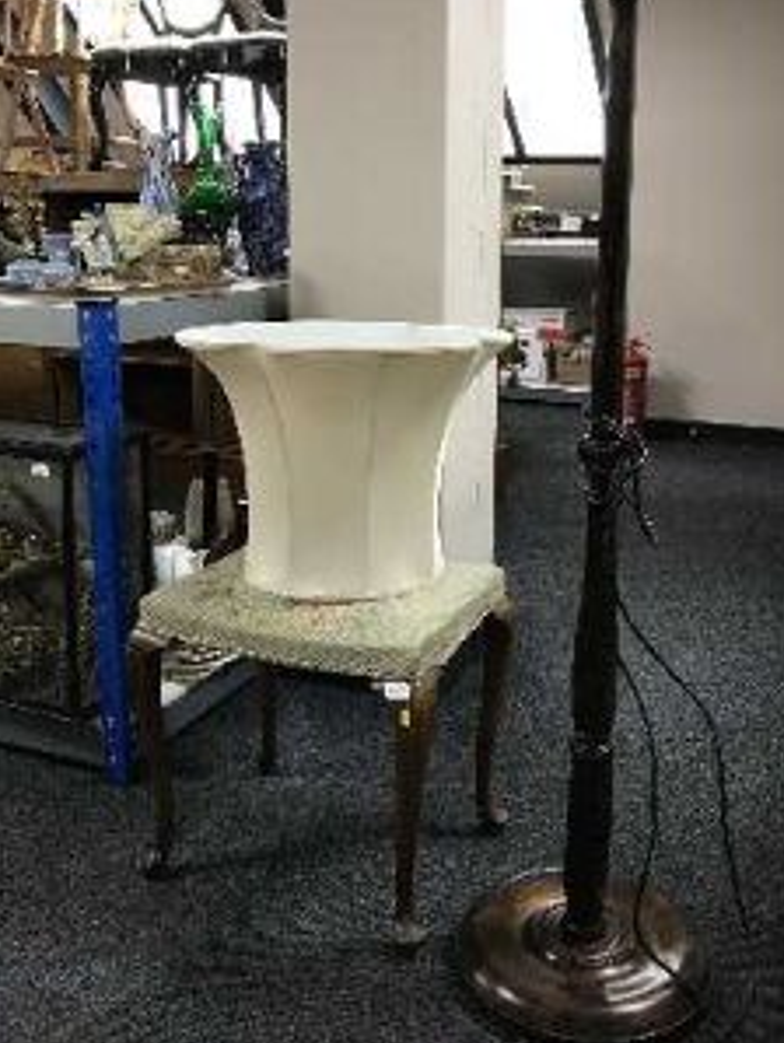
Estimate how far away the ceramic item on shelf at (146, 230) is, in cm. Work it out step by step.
Opposite edges: (105, 228), (180, 228)
Real size ~ 16.3 cm
Size in pixels = 180 - 105 = 75 px
Focal length ~ 1100 px
Distance = focal length * real size / size in pixels = 1100 * 16.3 / 75 = 239.1 cm
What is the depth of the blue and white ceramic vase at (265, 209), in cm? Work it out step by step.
Opposite edges: (262, 141), (265, 277)
Real size ~ 34.5 cm
Size in pixels = sqrt((265 - 262)**2 + (277 - 141)**2) = 136 px
Distance = focal length * real size / size in pixels = 1100 * 34.5 / 136 = 279.0 cm
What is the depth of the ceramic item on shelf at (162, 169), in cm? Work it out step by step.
Opposite edges: (159, 132), (159, 213)
Real size ~ 19.6 cm
Size in pixels = 213 - 132 = 81 px
Distance = focal length * real size / size in pixels = 1100 * 19.6 / 81 = 266.2 cm
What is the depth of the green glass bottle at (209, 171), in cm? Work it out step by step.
Opposite edges: (219, 110), (205, 241)
Real size ~ 33.7 cm
Size in pixels = sqrt((219 - 205)**2 + (241 - 110)**2) = 132 px
Distance = focal length * real size / size in pixels = 1100 * 33.7 / 132 = 280.8 cm
